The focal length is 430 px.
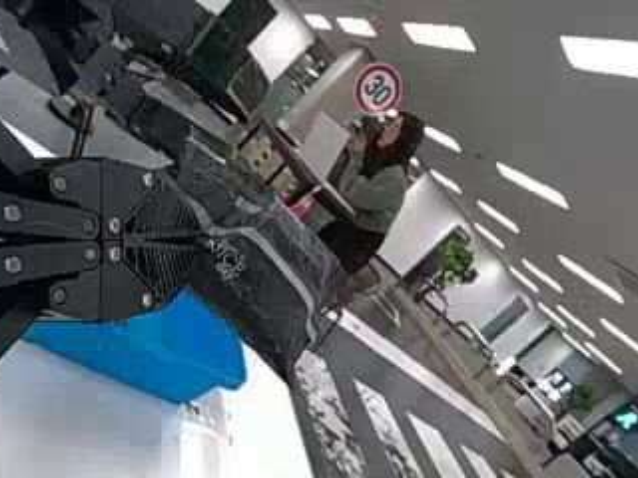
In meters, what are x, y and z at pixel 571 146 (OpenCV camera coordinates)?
(2.212, -0.815, 3.694)

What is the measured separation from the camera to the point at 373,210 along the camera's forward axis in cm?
210.8

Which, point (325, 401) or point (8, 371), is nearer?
point (8, 371)

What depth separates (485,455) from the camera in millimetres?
4364

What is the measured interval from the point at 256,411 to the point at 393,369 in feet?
13.11

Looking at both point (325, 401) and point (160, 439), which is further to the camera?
point (325, 401)

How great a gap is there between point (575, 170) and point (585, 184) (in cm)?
19.5

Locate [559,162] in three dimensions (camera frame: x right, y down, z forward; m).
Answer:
(2.306, -0.739, 4.051)

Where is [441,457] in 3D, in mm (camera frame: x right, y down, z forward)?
(966, 1723, 3367)

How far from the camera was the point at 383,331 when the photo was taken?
16.982ft

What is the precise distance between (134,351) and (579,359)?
313.51 inches

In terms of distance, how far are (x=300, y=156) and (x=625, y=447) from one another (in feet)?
22.24

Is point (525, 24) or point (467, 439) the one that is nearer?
point (525, 24)

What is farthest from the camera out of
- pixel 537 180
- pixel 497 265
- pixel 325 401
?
pixel 497 265

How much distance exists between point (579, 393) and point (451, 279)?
261.6 centimetres

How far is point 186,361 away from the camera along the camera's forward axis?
426 mm

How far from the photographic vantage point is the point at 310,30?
22.773ft

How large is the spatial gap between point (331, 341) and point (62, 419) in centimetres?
331.7

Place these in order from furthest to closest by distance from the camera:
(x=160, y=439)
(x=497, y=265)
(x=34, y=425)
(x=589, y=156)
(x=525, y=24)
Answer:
(x=497, y=265)
(x=589, y=156)
(x=525, y=24)
(x=160, y=439)
(x=34, y=425)

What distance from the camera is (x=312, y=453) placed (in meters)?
2.06

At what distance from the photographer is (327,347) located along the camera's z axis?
3.39 meters

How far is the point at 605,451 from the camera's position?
5.95 meters

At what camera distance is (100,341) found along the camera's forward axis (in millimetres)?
399
